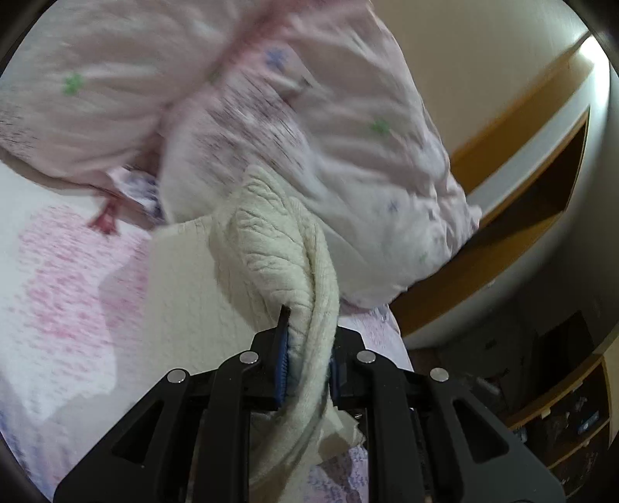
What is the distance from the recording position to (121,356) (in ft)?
0.45

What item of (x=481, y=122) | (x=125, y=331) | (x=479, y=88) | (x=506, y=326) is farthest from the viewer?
(x=506, y=326)

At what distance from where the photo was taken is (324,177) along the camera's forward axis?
0.25 metres

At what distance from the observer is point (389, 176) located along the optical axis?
27.6 centimetres

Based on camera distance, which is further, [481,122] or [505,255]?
[505,255]

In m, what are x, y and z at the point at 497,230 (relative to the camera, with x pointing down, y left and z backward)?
(-0.153, -1.403, -1.358)

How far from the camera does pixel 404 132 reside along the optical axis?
0.24 meters

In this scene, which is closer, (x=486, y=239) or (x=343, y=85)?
(x=343, y=85)

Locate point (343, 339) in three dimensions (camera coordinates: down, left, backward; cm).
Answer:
(3.5, -1.4, -8.9)

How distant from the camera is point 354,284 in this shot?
1.229 feet

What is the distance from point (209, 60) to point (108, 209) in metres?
0.20

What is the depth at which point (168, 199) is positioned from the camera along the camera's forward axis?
0.22 metres

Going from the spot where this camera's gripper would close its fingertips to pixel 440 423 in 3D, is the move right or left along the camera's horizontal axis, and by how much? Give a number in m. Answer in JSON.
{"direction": "right", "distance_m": 0.035}

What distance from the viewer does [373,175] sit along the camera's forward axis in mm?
270

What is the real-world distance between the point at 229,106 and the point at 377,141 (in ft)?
0.54

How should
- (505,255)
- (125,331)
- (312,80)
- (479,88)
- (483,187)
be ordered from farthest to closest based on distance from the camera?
(505,255), (483,187), (479,88), (312,80), (125,331)

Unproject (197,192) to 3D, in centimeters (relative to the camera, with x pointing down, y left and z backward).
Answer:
(-6.0, 11.4, -22.1)

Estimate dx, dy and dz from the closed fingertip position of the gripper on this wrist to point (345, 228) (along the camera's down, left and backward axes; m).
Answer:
(-0.062, -0.045, -0.158)

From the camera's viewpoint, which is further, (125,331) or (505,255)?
(505,255)

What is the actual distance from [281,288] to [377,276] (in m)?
0.29

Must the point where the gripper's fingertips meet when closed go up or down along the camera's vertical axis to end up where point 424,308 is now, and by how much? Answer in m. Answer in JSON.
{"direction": "down", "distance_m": 0.398}

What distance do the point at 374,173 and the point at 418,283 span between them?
66.77 inches

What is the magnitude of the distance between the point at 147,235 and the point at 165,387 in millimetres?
235

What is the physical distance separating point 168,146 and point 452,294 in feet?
5.97

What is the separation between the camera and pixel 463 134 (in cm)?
39.9

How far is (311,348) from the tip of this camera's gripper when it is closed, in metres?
0.04

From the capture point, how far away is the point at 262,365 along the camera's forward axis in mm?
73
